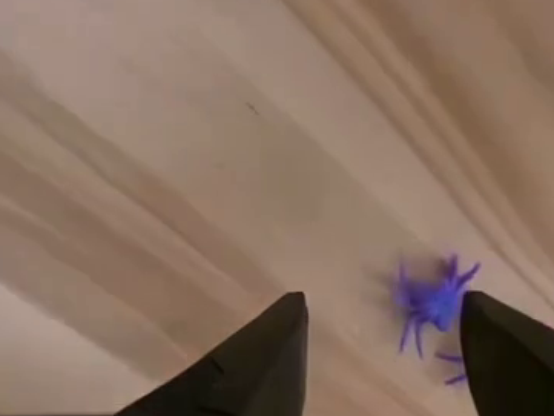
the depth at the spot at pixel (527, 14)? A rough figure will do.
108mm.

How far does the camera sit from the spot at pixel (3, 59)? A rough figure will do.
124mm.

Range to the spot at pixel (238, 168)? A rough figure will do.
127mm.

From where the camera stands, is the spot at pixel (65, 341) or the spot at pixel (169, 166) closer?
The spot at pixel (169, 166).

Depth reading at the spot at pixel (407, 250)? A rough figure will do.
131mm.

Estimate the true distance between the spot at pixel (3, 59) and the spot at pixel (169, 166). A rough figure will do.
43mm.

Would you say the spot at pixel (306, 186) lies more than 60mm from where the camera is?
Yep.

